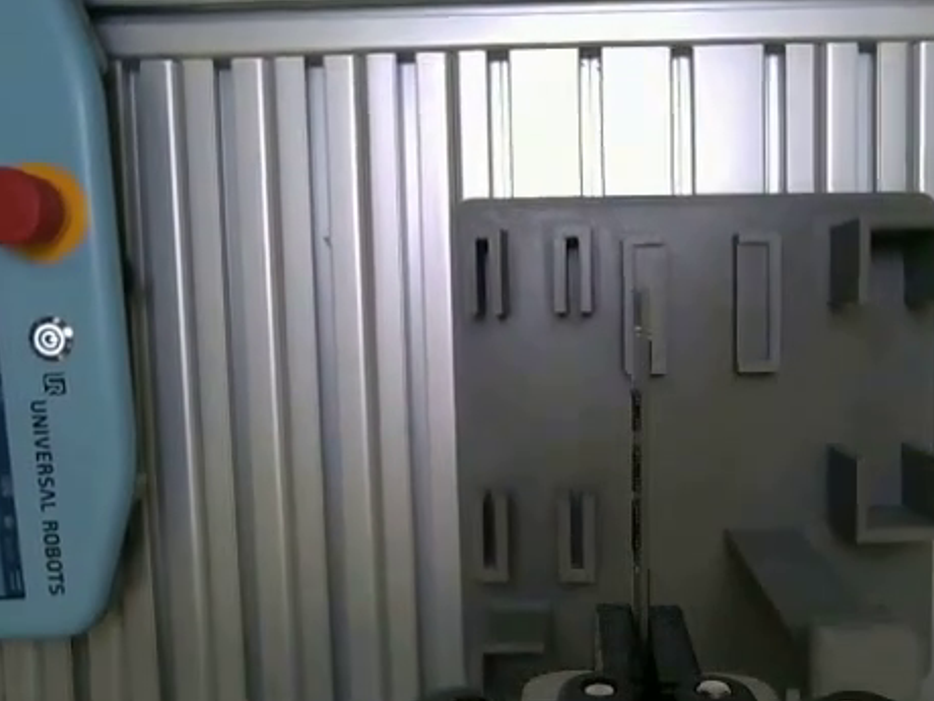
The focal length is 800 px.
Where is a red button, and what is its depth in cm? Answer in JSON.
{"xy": [13, 210], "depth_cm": 29.3}
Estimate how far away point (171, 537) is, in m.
0.356
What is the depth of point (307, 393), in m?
0.351
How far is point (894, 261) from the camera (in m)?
0.339
